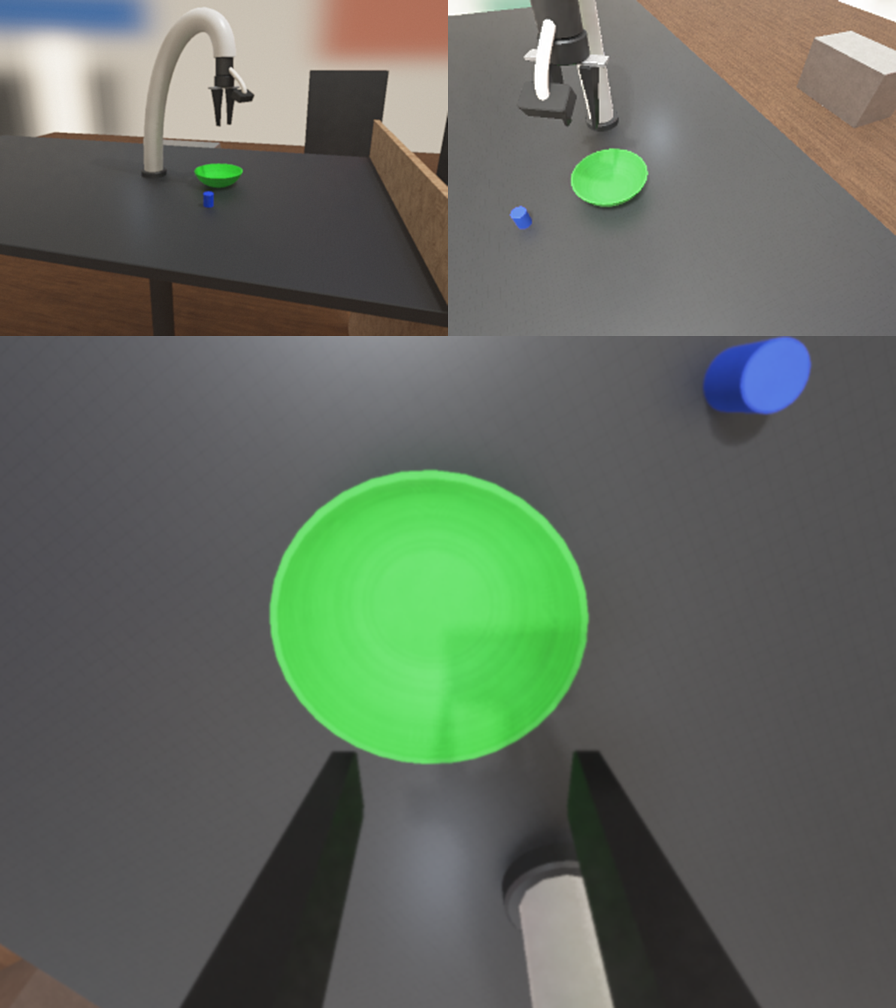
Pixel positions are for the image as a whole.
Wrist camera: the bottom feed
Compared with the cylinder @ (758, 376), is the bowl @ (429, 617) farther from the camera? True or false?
True.

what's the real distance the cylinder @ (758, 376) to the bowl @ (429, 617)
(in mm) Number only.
189

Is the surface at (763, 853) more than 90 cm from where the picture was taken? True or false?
False.

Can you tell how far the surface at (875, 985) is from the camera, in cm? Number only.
47.5

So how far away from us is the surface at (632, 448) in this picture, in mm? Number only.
260

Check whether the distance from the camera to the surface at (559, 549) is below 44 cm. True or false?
True.

